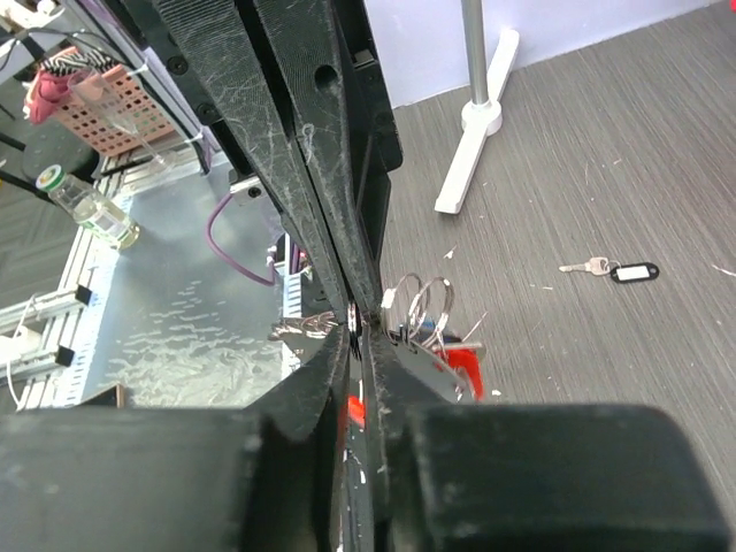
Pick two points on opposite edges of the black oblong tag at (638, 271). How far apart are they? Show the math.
Actual size ≈ 4.9 cm
Opposite edges: (611, 276), (658, 269)
Size in pixels = √((658 - 611)² + (276 - 269)²) = 48 px
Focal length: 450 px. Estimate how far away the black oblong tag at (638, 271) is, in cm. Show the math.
Distance = focal length · actual size / size in pixels = 450 · 4.9 / 48 = 45.9 cm
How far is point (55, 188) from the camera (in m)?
0.685
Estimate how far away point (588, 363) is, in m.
0.464
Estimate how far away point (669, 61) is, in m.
0.630
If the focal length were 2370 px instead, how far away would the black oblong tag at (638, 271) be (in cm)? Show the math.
Distance = focal length · actual size / size in pixels = 2370 · 4.9 / 48 = 241.9 cm
